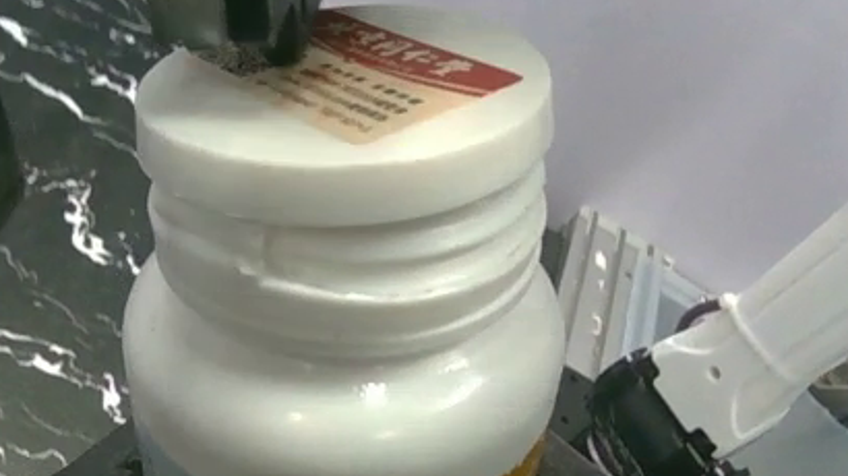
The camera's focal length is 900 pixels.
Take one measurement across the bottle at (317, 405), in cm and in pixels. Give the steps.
Actual span ≈ 4.4 cm
Opposite edges: (131, 405), (553, 405)
Span in pixels = 553 − 131 = 422 px
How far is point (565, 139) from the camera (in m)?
0.74
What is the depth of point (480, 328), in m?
0.09
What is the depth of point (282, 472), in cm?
8.6
